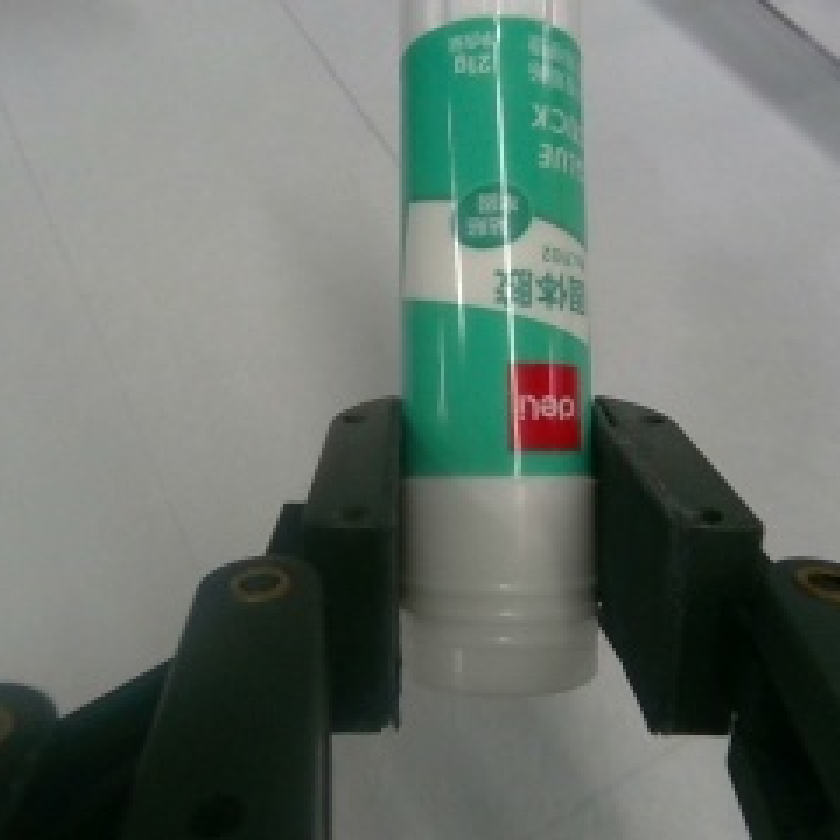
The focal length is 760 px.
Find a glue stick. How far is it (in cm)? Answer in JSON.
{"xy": [498, 484], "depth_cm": 7.8}
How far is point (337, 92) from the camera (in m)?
0.221
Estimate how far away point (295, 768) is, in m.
0.049
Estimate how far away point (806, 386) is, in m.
0.167
